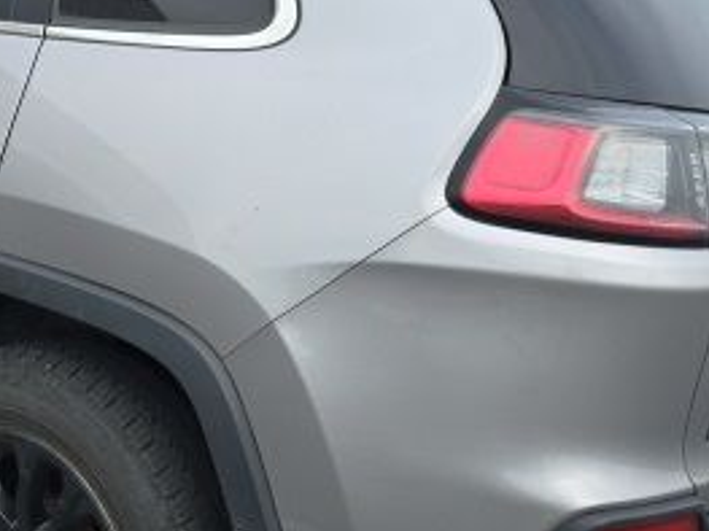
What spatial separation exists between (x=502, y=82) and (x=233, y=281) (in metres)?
0.48

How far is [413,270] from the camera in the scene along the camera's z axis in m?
1.78

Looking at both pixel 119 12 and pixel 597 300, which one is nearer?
pixel 597 300

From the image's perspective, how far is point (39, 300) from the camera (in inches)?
82.3

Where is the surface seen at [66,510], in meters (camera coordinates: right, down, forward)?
(-0.48, 0.41, 2.10)

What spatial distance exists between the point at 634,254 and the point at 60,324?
3.28 feet

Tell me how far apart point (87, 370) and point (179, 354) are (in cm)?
26

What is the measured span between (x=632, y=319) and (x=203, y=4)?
0.83 metres

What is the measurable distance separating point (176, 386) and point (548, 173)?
70cm

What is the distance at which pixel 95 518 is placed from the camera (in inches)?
81.2

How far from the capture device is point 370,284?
1796 mm

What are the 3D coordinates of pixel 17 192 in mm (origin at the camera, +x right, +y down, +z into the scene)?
(-565, -122, 2090)

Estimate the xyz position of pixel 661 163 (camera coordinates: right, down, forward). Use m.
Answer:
(0.41, -0.14, 1.82)

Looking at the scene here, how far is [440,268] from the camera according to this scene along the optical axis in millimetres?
1767

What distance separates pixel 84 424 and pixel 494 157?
30.7 inches

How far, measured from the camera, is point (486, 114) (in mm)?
1812

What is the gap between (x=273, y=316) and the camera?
6.07 feet

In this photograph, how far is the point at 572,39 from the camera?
1897 mm

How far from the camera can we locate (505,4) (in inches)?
74.4
